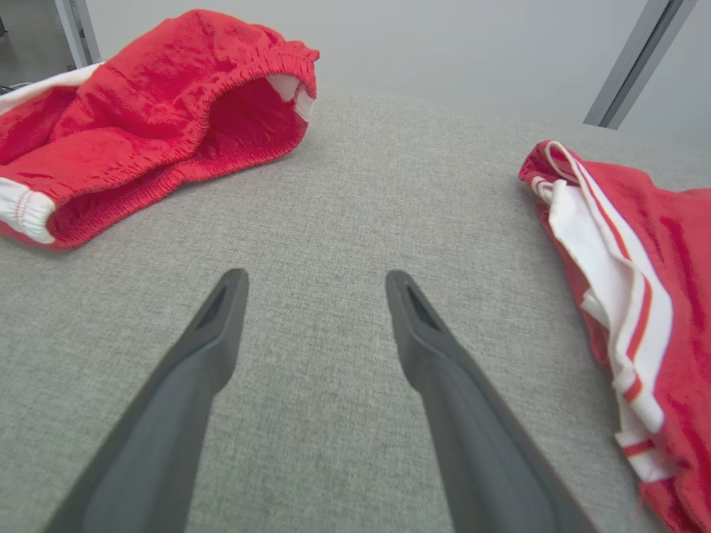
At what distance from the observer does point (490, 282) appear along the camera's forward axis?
0.190m

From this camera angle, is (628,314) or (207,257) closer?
(628,314)

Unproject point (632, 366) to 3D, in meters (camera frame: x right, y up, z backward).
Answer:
(0.099, -0.036, -0.137)

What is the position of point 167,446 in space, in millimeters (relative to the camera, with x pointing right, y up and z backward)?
(-32, -31, -60)

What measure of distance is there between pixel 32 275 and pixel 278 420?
14.7cm

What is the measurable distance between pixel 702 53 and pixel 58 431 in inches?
34.34

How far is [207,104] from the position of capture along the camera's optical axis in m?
0.206

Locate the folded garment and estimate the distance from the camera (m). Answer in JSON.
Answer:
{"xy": [706, 297], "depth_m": 0.160}

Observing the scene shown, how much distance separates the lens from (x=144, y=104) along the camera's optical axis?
0.750 feet

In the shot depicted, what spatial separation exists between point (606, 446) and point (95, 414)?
0.640 ft

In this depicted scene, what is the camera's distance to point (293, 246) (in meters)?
0.194

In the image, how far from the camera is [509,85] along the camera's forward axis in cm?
63.1

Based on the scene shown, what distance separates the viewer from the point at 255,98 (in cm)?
24.4

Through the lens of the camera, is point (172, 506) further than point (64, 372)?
No

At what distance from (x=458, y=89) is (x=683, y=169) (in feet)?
1.411

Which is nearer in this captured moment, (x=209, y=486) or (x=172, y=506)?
(x=172, y=506)

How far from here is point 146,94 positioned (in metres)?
0.229

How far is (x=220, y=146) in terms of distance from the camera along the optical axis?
23.6 centimetres
